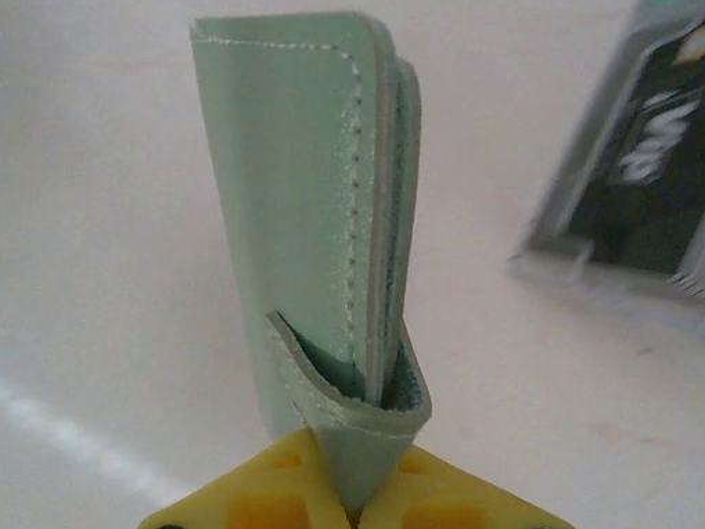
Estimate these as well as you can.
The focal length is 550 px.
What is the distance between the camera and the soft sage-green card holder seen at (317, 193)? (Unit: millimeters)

75

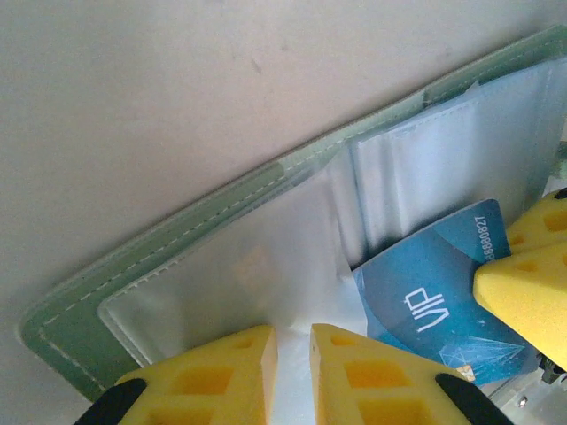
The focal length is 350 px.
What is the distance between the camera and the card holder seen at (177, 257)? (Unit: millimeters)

74

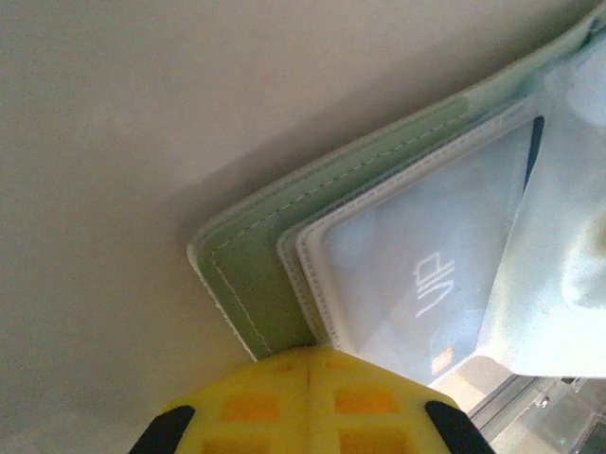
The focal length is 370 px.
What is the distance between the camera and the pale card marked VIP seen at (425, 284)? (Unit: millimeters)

94

